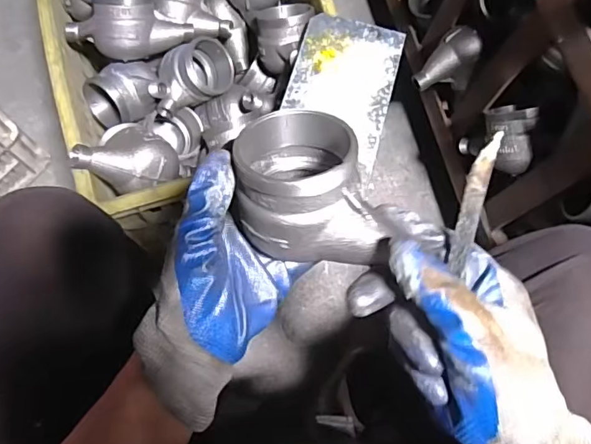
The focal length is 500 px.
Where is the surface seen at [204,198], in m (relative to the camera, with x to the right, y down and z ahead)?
(-0.057, -0.015, 0.305)

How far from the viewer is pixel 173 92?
0.632m

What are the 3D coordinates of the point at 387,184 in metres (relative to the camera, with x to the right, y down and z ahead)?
(0.162, -0.071, 0.899)

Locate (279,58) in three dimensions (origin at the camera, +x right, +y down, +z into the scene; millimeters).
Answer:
(-23, -218, 641)

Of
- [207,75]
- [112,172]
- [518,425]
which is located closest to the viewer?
[518,425]

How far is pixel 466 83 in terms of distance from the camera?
695 mm

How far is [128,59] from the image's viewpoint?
610mm

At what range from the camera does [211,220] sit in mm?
309

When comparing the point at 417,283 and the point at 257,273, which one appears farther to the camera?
the point at 257,273

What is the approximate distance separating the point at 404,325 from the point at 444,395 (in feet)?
0.133

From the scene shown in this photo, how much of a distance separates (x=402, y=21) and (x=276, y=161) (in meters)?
0.595

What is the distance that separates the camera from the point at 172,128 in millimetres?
717

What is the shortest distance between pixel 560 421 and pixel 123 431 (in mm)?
233

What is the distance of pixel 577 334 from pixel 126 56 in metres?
0.565

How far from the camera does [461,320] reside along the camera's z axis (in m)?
0.268

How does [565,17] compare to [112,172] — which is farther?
[112,172]

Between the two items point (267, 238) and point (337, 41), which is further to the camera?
point (337, 41)

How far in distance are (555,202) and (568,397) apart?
0.234 metres

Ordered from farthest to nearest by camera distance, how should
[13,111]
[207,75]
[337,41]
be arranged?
[13,111]
[207,75]
[337,41]

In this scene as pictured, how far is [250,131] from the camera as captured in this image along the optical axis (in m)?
0.310

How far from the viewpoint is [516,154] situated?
61.6 centimetres

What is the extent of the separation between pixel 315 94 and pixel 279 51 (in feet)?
0.333

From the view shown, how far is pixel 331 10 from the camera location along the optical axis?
2.012 ft
